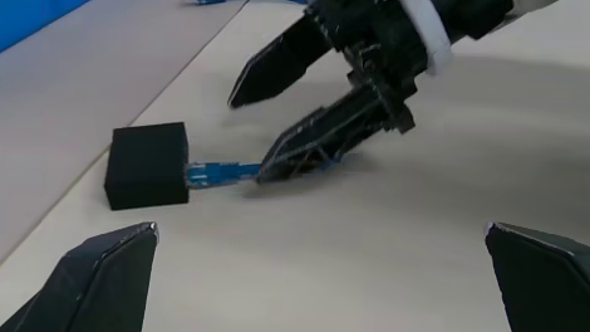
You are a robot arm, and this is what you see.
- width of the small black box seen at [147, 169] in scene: 44 mm
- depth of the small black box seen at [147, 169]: 264 mm
